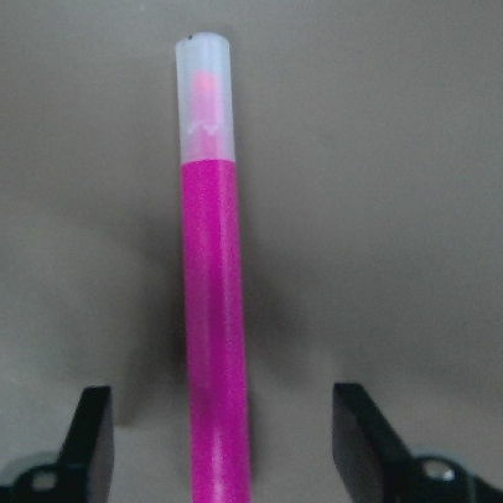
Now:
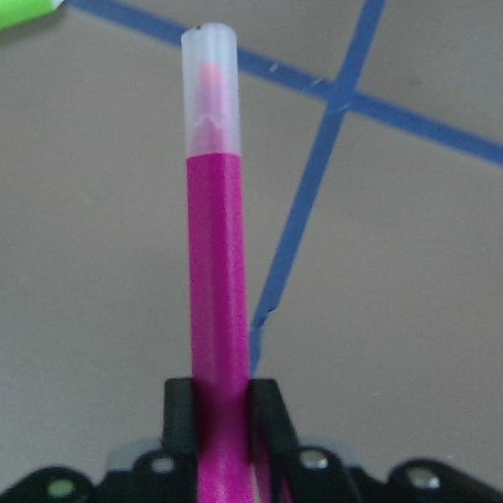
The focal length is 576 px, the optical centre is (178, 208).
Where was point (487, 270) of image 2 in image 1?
out of view
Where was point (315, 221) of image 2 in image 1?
out of view
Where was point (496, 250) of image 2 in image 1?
out of view
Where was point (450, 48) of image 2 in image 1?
out of view
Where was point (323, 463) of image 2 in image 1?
on the gripper
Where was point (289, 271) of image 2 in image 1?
out of view
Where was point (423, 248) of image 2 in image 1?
out of view
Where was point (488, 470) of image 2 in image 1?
out of view
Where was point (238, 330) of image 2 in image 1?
moved
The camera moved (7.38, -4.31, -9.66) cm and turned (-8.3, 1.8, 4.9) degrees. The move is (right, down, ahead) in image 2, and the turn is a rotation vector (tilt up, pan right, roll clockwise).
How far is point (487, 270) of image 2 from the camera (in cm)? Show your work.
Match in image 1: out of view, so can't triangulate
Depth ≈ 28.2 cm
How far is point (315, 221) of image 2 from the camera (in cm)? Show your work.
Match in image 1: out of view, so can't triangulate
Depth ≈ 27.3 cm
